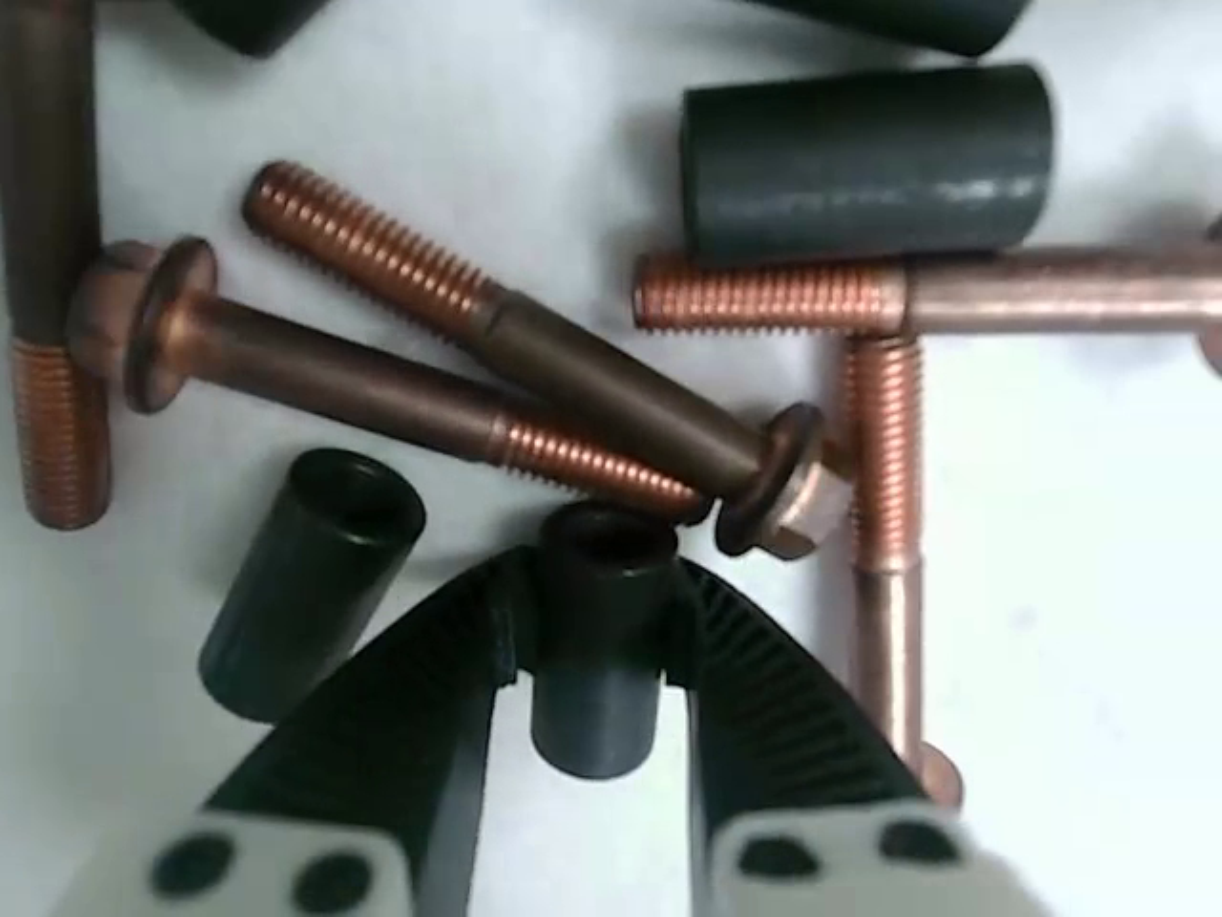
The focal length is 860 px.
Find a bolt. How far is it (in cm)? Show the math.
Pixel: (783, 476)
Endpoints: (348, 282), (842, 513)
Span in the image = sqrt((842 - 348)**2 + (513 - 282)**2) = 545 px
Physical span ~ 5.9 cm
Depth = focal length * physical span / span in the image = 860 * 5.9 / 545 = 9.3 cm
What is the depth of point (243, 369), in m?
0.092
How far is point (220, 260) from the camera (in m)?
0.097
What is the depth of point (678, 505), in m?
0.104
